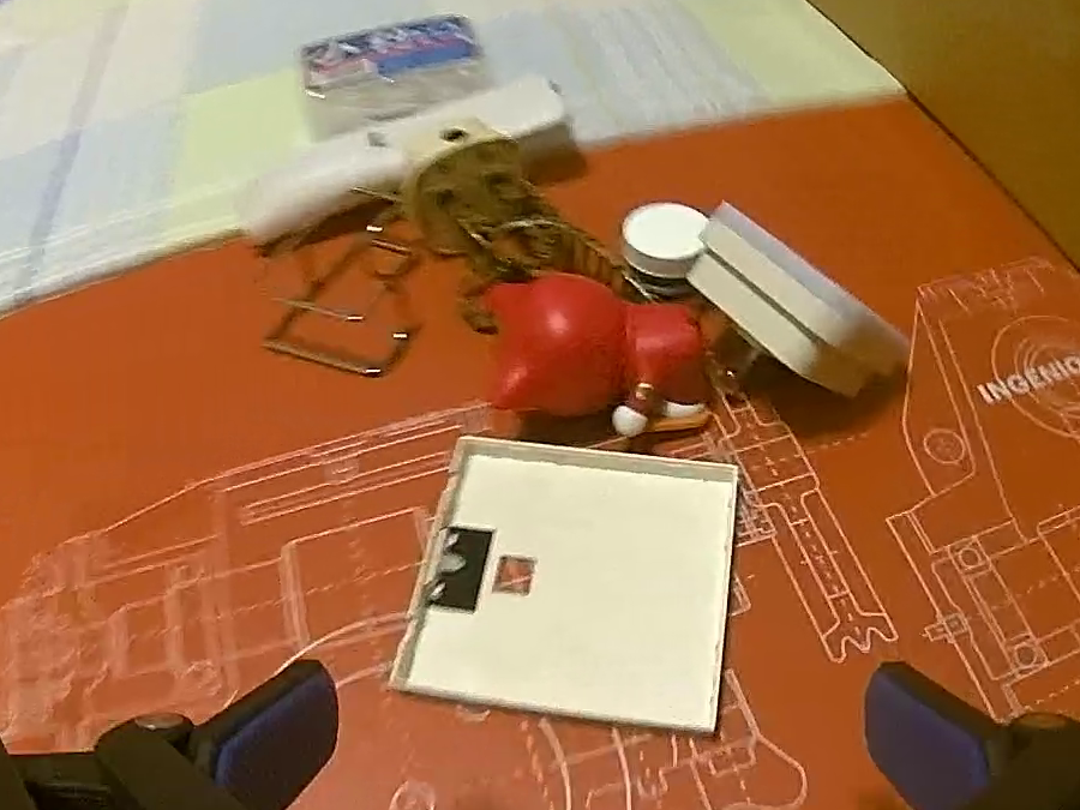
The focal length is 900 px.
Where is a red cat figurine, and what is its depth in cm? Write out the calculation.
Pixel: (582, 349)
Edges: (500, 332), (704, 379)
Apparent size = sqrt((704 - 500)^2 + (379 - 332)^2) = 209 px
Physical size ≈ 6.5 cm
Distance from the camera = focal length * physical size / apparent size = 900 * 6.5 / 209 = 28.0 cm
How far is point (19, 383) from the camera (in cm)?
31.6
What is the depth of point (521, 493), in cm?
27.7
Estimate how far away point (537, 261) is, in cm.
31.4
